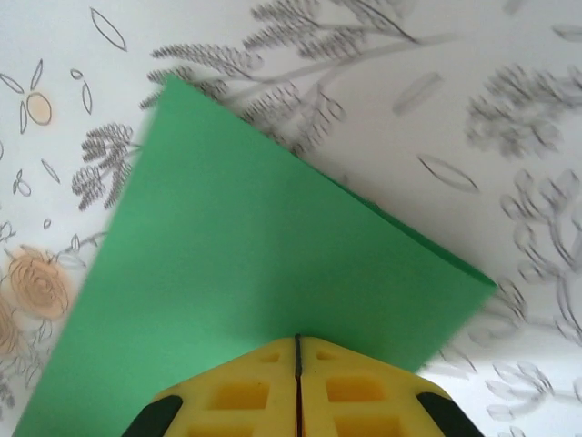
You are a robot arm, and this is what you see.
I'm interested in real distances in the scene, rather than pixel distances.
the point at (521,179) / the point at (125,355) distance ... 12.6 cm
depth at the point at (391,275) ... 8.5 cm
deeper object, the point at (536,324) vs the point at (125,355) ... the point at (125,355)
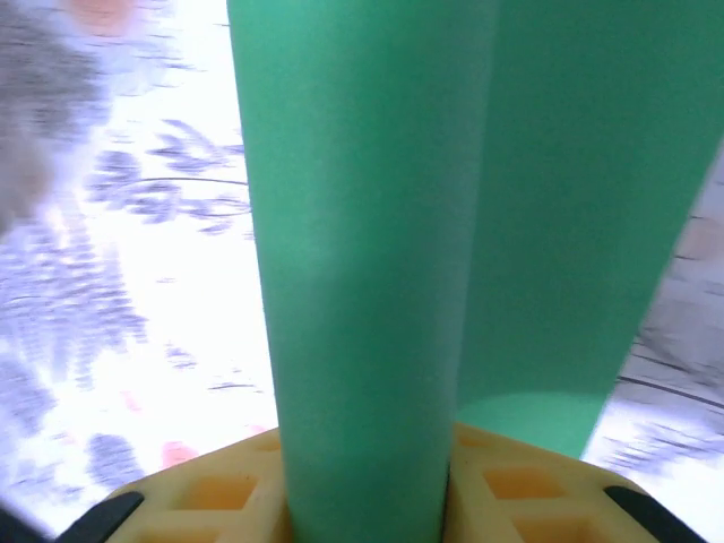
the point at (679,277) / the point at (187,293) distance ... 14.5 cm
depth at the point at (77,302) ... 19.5 cm
deeper object, the point at (189,341) vs the point at (523,359) ... the point at (189,341)
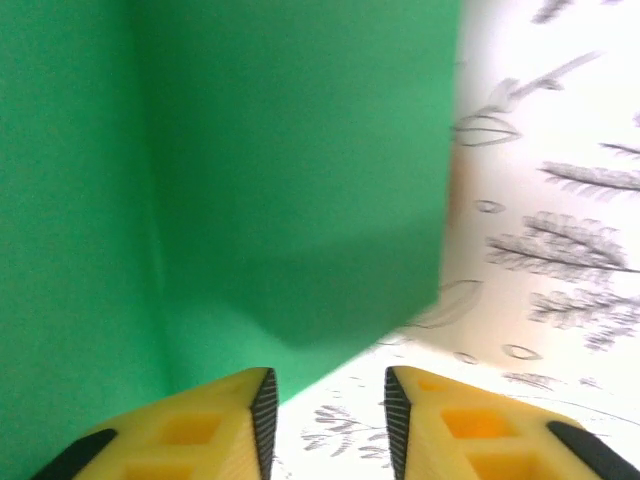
the point at (545,338) / the point at (515,422) distance ... 3.2 cm
depth at the point at (176,337) ... 11.9 cm
deeper object, the point at (620,381) vs the point at (515,422) ... the point at (620,381)
